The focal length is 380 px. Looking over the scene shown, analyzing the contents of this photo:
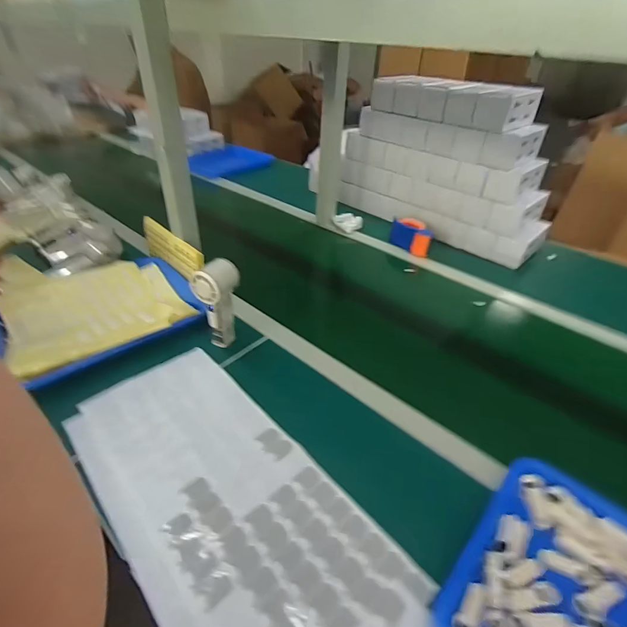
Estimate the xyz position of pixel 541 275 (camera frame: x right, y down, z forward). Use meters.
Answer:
(0.569, -0.095, 0.958)

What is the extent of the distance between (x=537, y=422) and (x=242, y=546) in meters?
0.531

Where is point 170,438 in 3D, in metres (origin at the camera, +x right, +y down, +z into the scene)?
(-0.190, 0.165, 0.490)

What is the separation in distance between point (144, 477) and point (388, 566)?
0.972ft

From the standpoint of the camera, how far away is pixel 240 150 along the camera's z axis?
1637 mm

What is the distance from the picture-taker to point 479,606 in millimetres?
369

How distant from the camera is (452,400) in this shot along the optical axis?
0.699m

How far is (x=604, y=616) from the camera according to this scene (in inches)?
14.55

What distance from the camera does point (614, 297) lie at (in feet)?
2.837

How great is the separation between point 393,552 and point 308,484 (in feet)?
0.386

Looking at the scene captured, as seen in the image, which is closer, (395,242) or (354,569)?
(354,569)

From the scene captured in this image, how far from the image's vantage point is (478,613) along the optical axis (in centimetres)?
36.5

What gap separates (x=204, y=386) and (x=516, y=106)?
2.761 feet

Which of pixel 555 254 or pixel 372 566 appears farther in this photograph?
pixel 555 254

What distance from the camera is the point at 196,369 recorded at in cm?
57.5

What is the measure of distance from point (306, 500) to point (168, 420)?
21.3cm

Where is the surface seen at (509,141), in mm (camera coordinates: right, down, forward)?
(417, -368, 817)

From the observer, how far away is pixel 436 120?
0.910 metres

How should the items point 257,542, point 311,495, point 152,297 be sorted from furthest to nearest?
1. point 152,297
2. point 311,495
3. point 257,542

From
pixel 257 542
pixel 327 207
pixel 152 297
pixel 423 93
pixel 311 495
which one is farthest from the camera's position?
pixel 327 207

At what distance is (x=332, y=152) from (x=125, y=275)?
577 millimetres

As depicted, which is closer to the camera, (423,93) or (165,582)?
(165,582)

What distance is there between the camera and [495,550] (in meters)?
0.404
